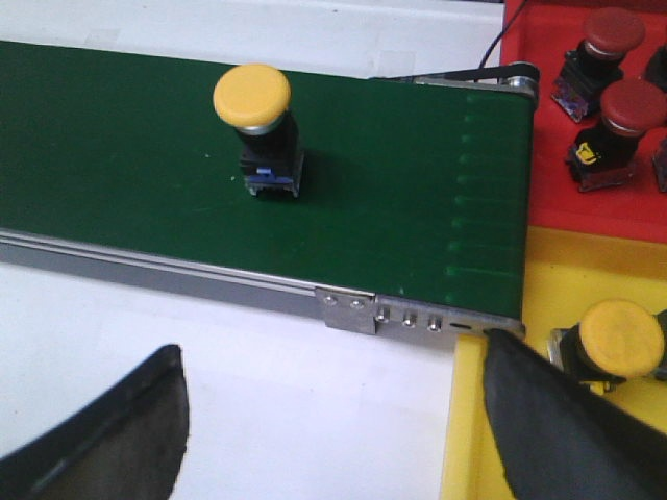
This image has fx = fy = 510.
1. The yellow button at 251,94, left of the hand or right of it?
left
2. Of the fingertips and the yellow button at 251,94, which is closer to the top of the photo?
The yellow button at 251,94
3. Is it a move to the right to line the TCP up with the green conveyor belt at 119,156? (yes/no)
No
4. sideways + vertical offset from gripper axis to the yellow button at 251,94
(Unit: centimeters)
left 4.2 / up 4.9
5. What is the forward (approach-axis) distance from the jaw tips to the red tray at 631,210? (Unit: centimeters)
24.6
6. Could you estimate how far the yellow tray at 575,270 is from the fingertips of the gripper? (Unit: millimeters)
280
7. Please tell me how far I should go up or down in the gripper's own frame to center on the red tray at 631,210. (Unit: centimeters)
down 3.7
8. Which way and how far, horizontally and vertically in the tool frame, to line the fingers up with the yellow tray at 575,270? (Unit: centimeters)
right 15.9 / down 7.0
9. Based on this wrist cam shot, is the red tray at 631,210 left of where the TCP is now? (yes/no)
No
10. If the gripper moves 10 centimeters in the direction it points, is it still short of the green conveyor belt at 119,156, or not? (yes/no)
Yes
